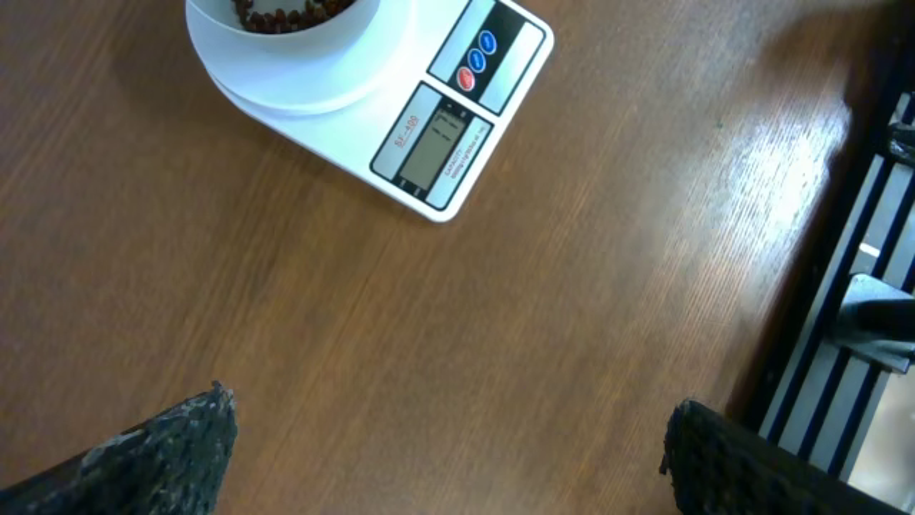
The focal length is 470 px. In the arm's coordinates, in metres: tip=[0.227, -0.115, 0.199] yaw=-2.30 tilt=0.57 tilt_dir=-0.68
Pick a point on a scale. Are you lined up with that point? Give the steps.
Scale: at (395, 97)
Spot straight below the gripper: (466, 346)
Error right in the picture ≈ -0.046 m
Error up in the picture ≈ 0.158 m
Picture right, in the arm's axes = (cos(yaw), sin(yaw)) = (cos(-2.30), sin(-2.30)) = (-0.666, -0.746)
Picture up, in the arm's axes = (-sin(yaw), cos(yaw)) = (0.746, -0.666)
Move = error right × picture right + error up × picture up = -0.046 × (-0.666, -0.746) + 0.158 × (0.746, -0.666) = (0.149, -0.071) m
Goal = tip + move = (0.227, -0.115) + (0.149, -0.071) = (0.376, -0.186) m
Length of the move = √(0.149² + (-0.071)²) = 0.165 m
Lined up (within 0.02 m)? 0.165 ≥ 0.02, so no
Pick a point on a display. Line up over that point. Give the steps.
Display: at (431, 155)
Spot straight below the gripper: (466, 346)
Error right in the picture ≈ -0.023 m
Error up in the picture ≈ 0.122 m
Picture right, in the arm's axes = (cos(yaw), sin(yaw)) = (cos(-2.30), sin(-2.30)) = (-0.666, -0.746)
Picture up, in the arm's axes = (-sin(yaw), cos(yaw)) = (0.746, -0.666)
Move = error right × picture right + error up × picture up = -0.023 × (-0.666, -0.746) + 0.122 × (0.746, -0.666) = (0.106, -0.064) m
Goal = tip + move = (0.227, -0.115) + (0.106, -0.064) = (0.333, -0.179) m
Length of the move = √(0.106² + (-0.064)²) = 0.124 m
Lined up to begin with (within 0.02 m)? 0.124 ≥ 0.02, so no
